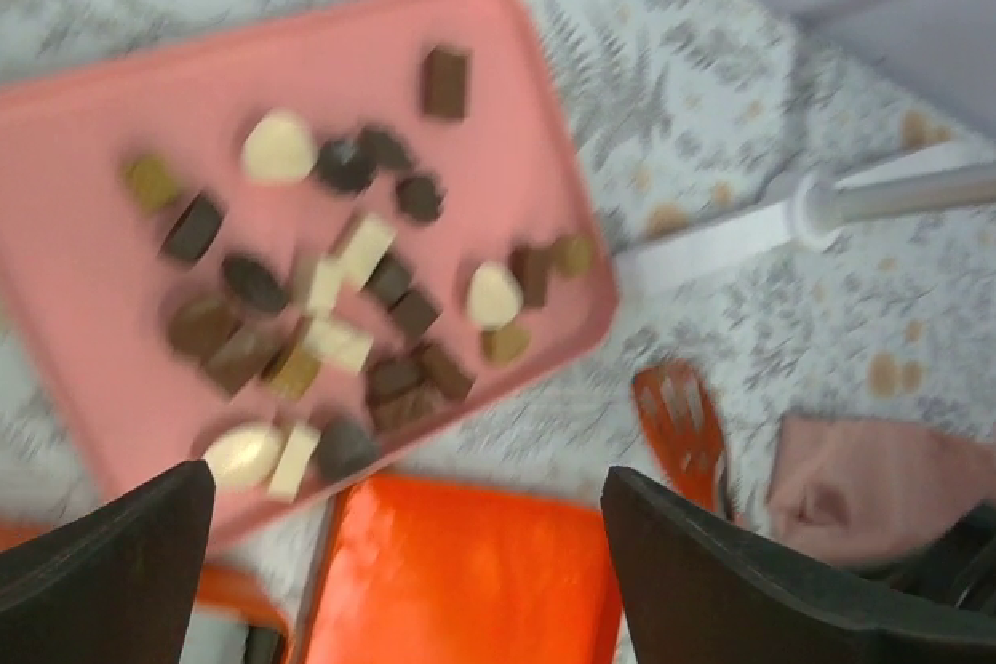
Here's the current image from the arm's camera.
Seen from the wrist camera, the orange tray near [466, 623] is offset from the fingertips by 2.9 cm to the right.
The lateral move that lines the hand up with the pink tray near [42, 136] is 16.1 cm to the left.
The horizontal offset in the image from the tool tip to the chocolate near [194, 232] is 10.0 cm to the left.
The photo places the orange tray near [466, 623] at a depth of 40.5 cm.
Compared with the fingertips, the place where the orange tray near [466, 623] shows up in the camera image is lower.
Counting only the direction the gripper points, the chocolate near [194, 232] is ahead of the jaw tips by 17.2 cm.
